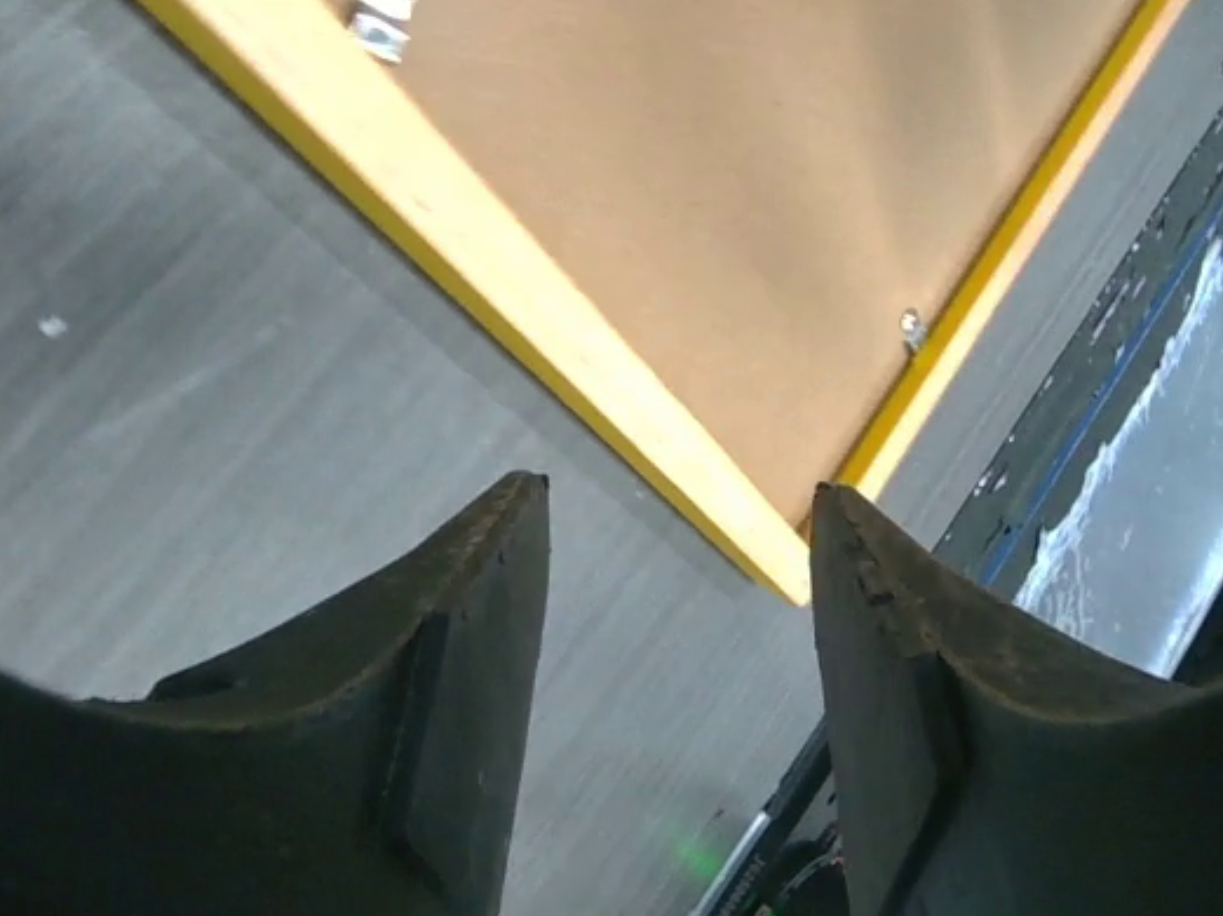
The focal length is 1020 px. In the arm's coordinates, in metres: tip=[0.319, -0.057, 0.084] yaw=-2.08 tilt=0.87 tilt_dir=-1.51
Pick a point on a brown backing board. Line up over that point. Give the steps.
Brown backing board: pixel (771, 15)
Going straight down, the gripper lands at: (409, 348)
Gap right in the image ~ 0.093 m
Gap up in the image ~ 0.054 m
Image right, in the arm's axes = (cos(yaw), sin(yaw)) = (cos(-2.08), sin(-2.08)) = (-0.487, -0.873)
Image up, in the arm's axes = (-sin(yaw), cos(yaw)) = (0.873, -0.487)
Move = gap right * image right + gap up * image up = 0.093 * (-0.487, -0.873) + 0.054 * (0.873, -0.487) = (0.002, -0.107) m
New position = tip + move = (0.319, -0.057) + (0.002, -0.107) = (0.321, -0.164) m
Distance to move = sqrt(0.002**2 + (-0.107)**2) = 0.107 m
Already lined up (within 0.02 m)? 0.107 >= 0.02, so no
